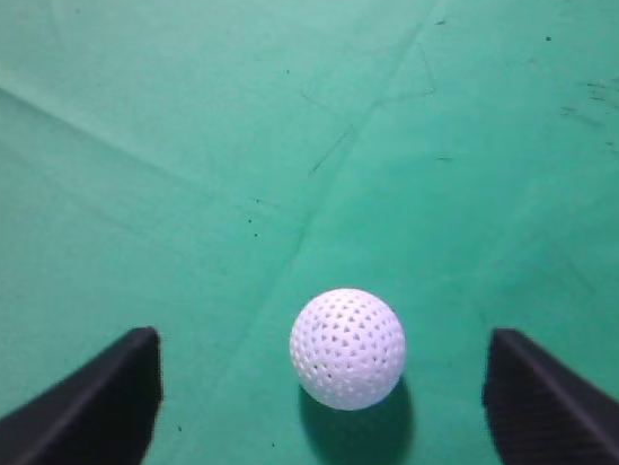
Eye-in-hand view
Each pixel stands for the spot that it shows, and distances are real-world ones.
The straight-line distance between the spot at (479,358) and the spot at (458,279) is 0.031 metres.
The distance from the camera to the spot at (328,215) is 0.235 metres.
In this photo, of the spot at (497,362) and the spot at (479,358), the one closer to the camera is the spot at (497,362).
